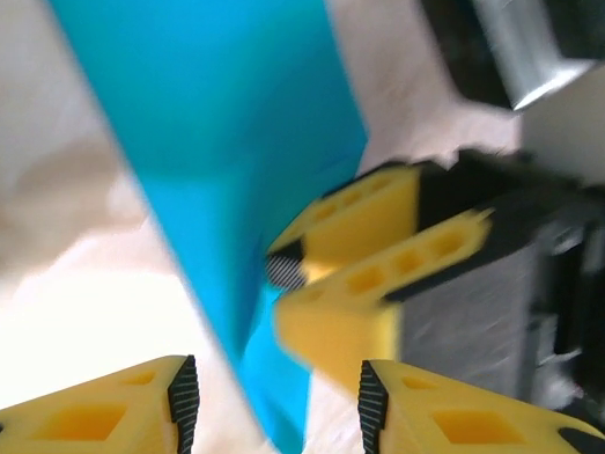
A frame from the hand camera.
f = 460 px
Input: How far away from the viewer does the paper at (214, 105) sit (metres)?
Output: Roughly 0.142 m.
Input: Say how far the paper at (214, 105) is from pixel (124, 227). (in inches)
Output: Around 1.9 in, point to point.
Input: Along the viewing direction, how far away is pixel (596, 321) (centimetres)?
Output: About 12.6 cm.
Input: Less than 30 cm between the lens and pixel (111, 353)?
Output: yes
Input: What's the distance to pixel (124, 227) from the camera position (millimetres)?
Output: Somewhere near 127 mm.
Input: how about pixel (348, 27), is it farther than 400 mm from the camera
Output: no
